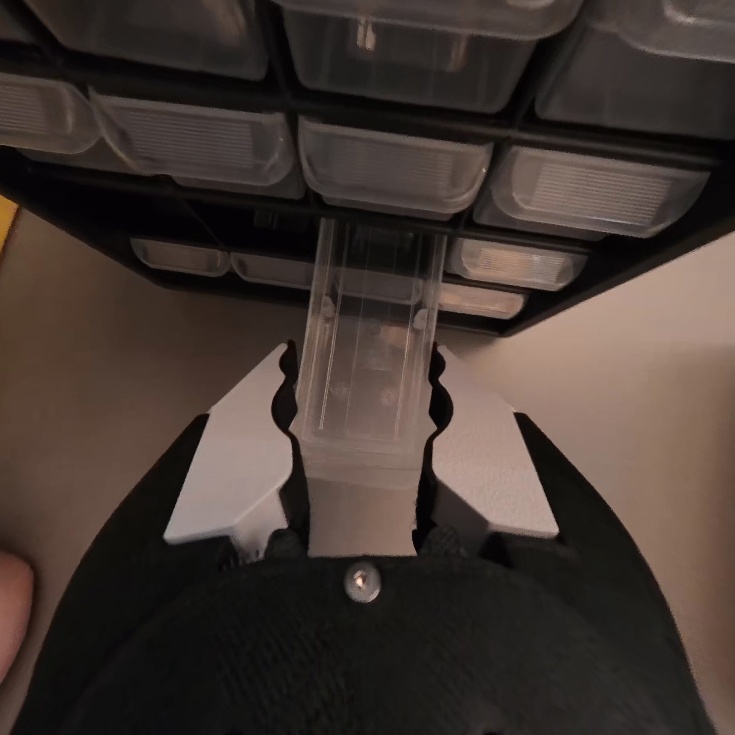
<question>If you measured straight from the surface at x=511, y=146 to the surface at x=311, y=27 with a ruler, what would you get, in centimetres? Answer in JSON.</question>
<answer>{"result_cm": 5.6}</answer>
<question>Which lies at the greater depth: the surface at x=569, y=380 or the surface at x=302, y=642? Answer in JSON.</question>
<answer>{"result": "surface at x=569, y=380"}</answer>
<question>The surface at x=306, y=420 is how far from the camera, in centimetres? Answer in JSON.</question>
<answer>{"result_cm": 14.5}</answer>
